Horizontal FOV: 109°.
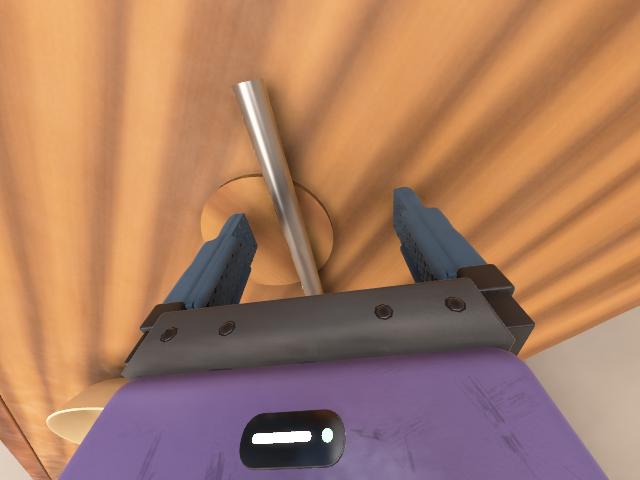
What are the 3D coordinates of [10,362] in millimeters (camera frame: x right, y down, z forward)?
(-405, 160, 301)

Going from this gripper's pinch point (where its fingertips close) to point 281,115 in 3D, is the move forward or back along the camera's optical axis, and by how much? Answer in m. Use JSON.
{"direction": "back", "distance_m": 0.020}

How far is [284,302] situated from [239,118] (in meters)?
0.117

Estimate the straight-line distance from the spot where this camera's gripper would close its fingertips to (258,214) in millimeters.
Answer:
46

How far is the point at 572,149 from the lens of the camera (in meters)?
0.143

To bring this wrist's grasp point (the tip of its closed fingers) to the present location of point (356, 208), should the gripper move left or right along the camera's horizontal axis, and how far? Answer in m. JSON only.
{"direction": "right", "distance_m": 0.027}

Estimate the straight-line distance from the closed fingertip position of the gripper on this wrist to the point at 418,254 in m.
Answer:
0.068

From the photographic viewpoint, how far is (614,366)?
463 millimetres

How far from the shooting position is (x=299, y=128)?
13.7 centimetres

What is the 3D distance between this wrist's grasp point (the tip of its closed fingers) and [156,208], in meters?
0.121

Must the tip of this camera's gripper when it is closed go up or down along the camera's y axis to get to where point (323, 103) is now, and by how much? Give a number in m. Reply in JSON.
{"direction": "up", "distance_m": 0.063}

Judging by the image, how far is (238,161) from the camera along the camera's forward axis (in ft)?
0.487

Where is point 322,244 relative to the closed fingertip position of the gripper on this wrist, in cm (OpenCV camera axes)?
(0.2, 1.7, 2.6)

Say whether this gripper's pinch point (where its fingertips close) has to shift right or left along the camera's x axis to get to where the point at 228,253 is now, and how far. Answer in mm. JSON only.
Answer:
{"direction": "left", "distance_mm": 47}

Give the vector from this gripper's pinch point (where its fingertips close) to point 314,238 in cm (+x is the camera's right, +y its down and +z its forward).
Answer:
(-0.4, 1.2, 2.3)

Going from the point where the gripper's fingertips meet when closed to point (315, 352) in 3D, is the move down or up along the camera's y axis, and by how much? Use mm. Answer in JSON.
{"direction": "down", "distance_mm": 40}

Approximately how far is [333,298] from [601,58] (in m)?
0.185

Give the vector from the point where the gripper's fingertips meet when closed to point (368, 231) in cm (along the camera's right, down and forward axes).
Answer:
(3.8, 0.7, 2.6)

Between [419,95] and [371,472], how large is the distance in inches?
6.10

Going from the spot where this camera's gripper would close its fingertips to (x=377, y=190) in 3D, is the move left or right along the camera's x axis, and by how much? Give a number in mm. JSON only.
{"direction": "right", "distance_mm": 40}
